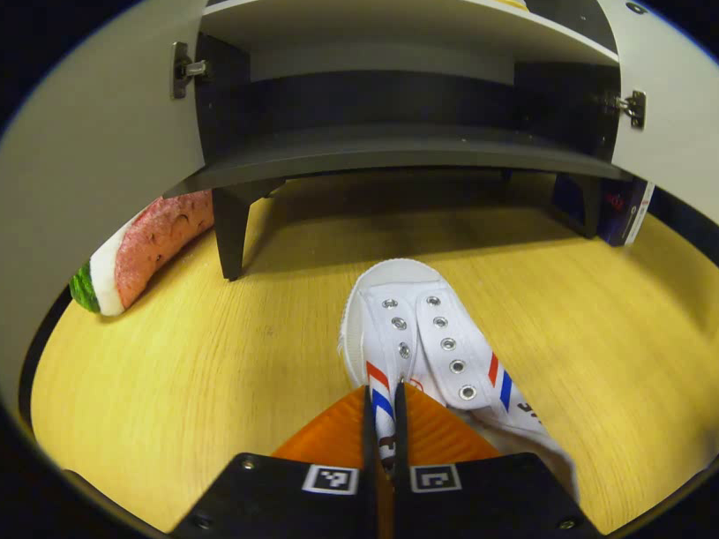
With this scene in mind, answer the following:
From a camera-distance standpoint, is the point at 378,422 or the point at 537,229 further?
the point at 537,229

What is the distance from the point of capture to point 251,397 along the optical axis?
166 mm

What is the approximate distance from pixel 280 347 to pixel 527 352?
18.8 cm

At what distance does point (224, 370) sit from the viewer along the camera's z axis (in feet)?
0.60

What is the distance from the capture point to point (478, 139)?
25.0 centimetres

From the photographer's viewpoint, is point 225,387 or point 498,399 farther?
point 225,387

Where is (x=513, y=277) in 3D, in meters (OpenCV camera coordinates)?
(0.150, 0.009, 0.246)

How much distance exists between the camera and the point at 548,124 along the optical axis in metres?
0.31

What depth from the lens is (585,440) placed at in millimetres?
105

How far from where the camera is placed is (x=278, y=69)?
1.029 feet

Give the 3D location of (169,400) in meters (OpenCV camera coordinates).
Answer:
(-0.150, 0.113, 0.157)

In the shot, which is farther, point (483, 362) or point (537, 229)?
point (537, 229)

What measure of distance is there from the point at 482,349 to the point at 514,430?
6.0 centimetres

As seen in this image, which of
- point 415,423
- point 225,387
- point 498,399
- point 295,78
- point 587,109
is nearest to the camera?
point 415,423

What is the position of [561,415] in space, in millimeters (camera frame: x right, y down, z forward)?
(133, 113, 128)

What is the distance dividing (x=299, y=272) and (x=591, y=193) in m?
0.36

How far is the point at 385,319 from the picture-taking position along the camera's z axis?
17.3cm

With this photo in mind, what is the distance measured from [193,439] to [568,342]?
0.974 ft

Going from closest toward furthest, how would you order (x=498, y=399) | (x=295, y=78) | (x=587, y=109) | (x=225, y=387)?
1. (x=498, y=399)
2. (x=225, y=387)
3. (x=587, y=109)
4. (x=295, y=78)

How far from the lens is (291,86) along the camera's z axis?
343 millimetres

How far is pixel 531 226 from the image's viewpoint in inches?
12.73

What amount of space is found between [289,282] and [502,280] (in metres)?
0.20

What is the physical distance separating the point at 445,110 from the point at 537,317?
0.39 meters
